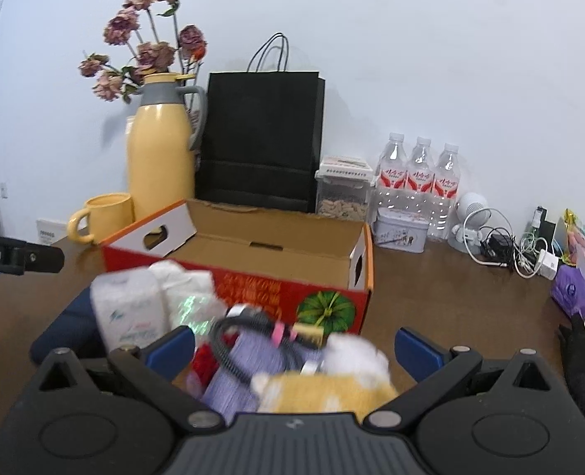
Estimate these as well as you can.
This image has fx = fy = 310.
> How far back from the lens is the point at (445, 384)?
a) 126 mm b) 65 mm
b
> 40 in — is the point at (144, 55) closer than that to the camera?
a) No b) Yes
b
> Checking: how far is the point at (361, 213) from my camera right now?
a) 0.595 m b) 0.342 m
a
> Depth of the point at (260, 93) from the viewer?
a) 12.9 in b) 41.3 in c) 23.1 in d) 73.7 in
c
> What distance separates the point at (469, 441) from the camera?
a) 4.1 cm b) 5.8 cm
a
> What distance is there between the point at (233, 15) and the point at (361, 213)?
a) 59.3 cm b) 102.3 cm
a
